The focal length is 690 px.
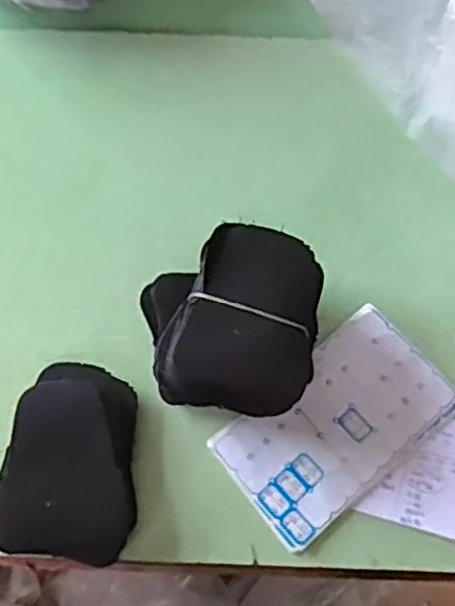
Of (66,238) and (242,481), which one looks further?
(66,238)

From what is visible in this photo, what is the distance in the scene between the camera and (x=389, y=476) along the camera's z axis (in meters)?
0.607

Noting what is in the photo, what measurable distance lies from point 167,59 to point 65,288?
0.808 ft

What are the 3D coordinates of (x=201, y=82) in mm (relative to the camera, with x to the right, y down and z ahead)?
(-26, -214, 682)

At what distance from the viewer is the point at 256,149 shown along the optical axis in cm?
66.6

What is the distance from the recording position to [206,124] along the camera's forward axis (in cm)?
66.7

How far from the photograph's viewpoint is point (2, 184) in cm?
67.8

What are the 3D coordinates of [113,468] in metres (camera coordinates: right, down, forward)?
(-0.096, 0.139, 0.579)

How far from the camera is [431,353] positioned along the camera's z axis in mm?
642

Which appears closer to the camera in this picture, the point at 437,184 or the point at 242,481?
the point at 242,481

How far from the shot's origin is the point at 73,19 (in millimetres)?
731

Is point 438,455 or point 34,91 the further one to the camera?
point 34,91

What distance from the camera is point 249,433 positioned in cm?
61.6

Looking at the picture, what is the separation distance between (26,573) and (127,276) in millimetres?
368

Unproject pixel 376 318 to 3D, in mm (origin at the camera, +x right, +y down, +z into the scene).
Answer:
(139, 15, 647)

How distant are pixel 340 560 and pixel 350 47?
1.603 feet

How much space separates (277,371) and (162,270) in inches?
5.92

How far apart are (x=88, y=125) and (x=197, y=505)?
0.372 metres

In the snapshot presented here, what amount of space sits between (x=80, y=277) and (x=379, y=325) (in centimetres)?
28.4

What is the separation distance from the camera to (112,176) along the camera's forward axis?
2.199 ft

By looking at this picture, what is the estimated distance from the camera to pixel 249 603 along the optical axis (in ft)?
2.539
